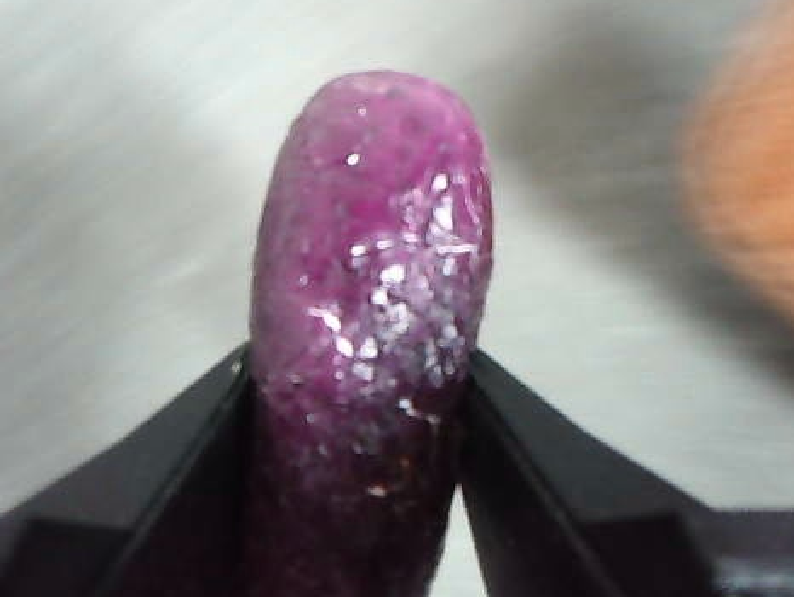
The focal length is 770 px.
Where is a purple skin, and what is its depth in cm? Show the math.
Location: (372, 263)
Edges: (253, 340), (467, 353)
Apparent size = √((467 - 253)² + (353 - 340)²) = 214 px
True size ≈ 2.9 cm
Distance = focal length · true size / apparent size = 770 · 2.9 / 214 = 10.4 cm
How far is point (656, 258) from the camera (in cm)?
33.6
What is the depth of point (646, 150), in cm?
35.1
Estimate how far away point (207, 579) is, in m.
0.102
